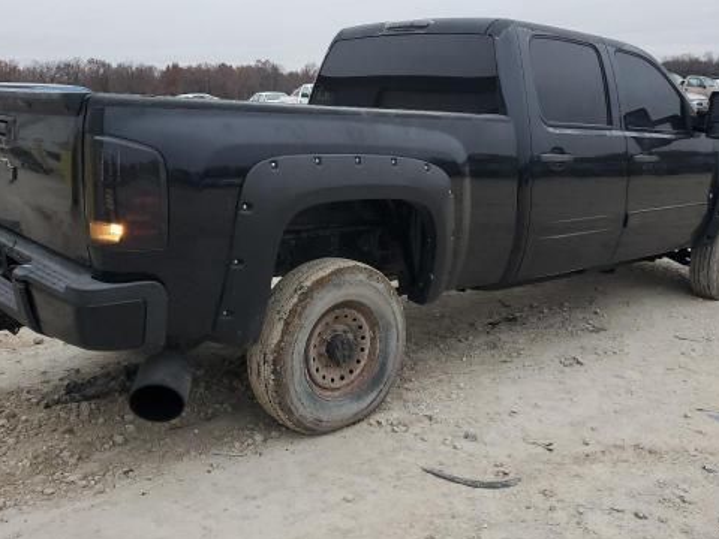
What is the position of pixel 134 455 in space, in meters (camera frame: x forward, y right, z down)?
(3.30, -0.97, 0.80)

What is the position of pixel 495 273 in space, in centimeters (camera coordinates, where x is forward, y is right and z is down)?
(404, 73, 2)

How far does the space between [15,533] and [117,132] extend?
146 cm

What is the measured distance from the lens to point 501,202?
386cm

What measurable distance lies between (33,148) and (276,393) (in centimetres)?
141

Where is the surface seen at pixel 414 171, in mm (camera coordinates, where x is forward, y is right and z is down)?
(3398, 249, -447)

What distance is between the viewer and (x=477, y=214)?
3772mm

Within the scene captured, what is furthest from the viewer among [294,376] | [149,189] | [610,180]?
[610,180]

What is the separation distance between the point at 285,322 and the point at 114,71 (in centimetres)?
4445

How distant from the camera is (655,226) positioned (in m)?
5.05

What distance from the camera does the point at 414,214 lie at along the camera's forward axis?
3704 millimetres

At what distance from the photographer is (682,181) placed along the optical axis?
517 centimetres

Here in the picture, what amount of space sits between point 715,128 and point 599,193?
1.51m

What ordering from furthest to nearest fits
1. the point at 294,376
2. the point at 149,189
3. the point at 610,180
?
the point at 610,180
the point at 294,376
the point at 149,189

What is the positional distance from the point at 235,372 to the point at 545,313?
243cm

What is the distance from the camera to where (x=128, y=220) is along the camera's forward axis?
2.67 metres

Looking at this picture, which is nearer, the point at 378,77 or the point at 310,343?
the point at 310,343

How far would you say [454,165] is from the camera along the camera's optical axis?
11.8ft

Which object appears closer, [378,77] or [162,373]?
[162,373]

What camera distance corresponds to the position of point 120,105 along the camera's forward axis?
2626 millimetres

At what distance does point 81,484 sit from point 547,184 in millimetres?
2706

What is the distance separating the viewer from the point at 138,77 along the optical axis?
4537 cm

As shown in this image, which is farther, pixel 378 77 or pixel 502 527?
pixel 378 77
